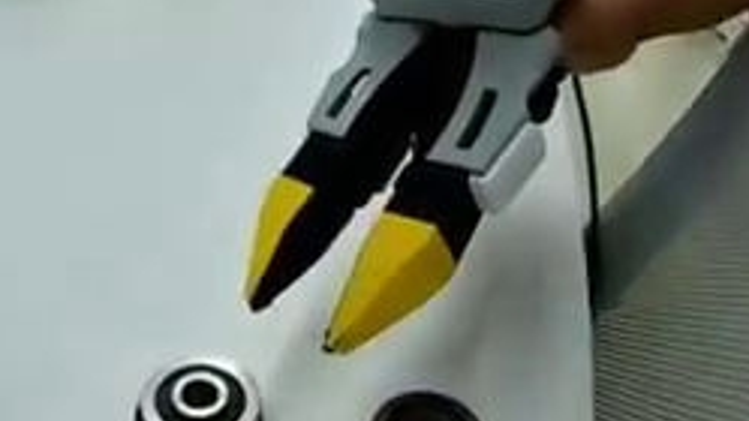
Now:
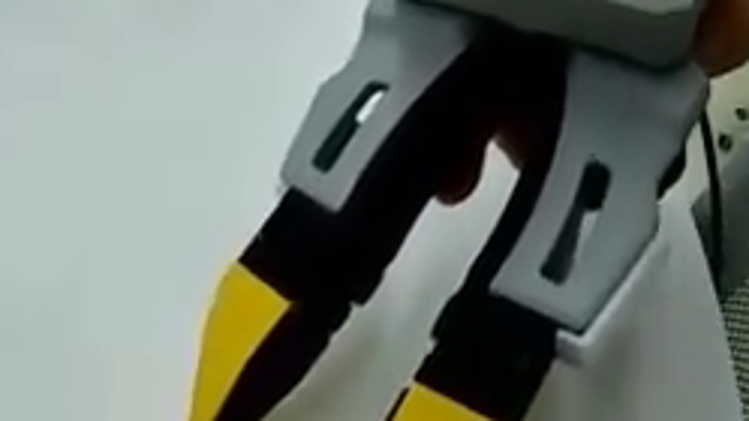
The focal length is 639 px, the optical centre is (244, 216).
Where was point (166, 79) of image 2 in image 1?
[173, 110]
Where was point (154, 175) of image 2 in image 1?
[164, 187]
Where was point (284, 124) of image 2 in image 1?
[262, 151]
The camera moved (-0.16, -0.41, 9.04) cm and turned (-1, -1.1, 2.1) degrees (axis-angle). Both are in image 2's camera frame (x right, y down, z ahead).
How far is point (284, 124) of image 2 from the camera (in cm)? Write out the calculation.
In image 1: (262, 151)
Lens distortion: small
Without the rotation = (262, 151) rotated by (1, 1.1, -2.1) degrees = (272, 139)
Shift in y = 139 - 124 = 15 px
Pixels from centre = 139 - 216 = -77 px
Depth = (focal length * move down - pixels from centre * move ahead) / shift = (639 * (-0.41) - (-77) * 9.04) / 15 = (-261.99 - (-696.08)) / 15 = 434.09 / 15 = 28.9 cm
